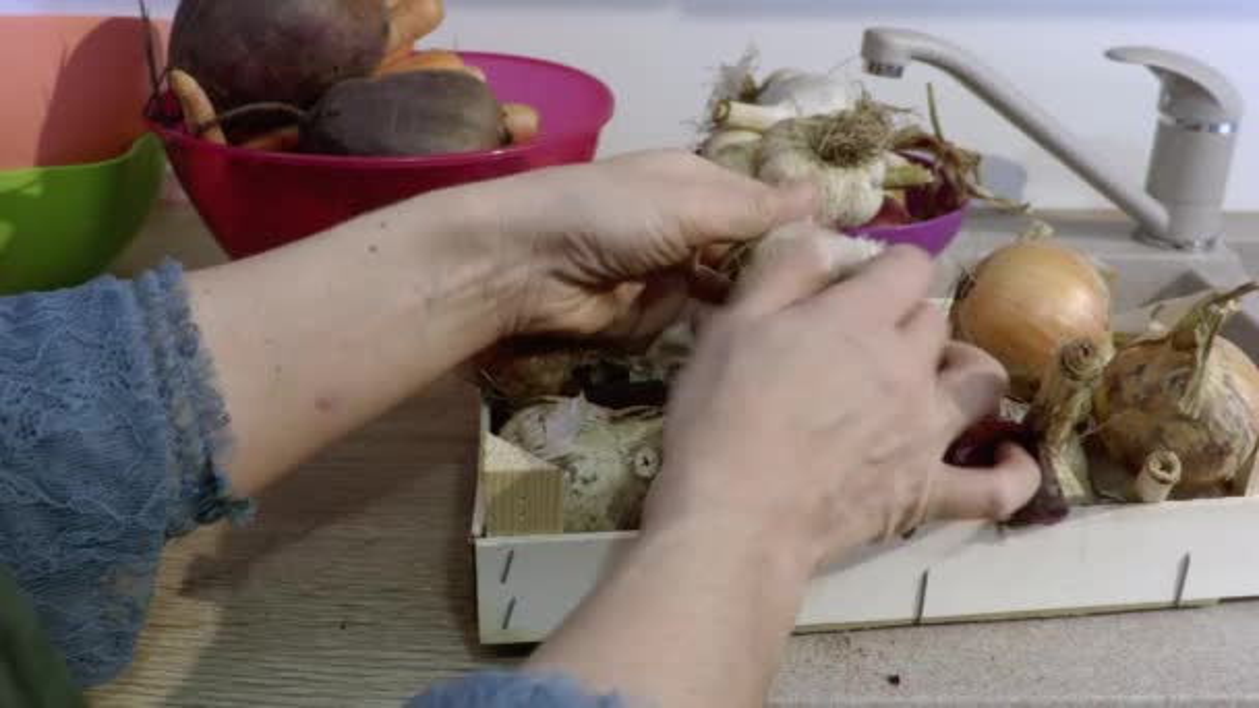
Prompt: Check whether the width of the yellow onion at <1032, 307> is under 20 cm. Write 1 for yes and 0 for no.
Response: 1

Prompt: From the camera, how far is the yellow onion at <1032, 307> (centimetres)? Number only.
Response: 92.7

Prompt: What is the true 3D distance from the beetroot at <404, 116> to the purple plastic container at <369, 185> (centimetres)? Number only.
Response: 4.0

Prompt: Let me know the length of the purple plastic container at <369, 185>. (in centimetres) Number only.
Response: 22.9

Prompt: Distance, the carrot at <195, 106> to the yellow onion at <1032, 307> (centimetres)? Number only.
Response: 45.0

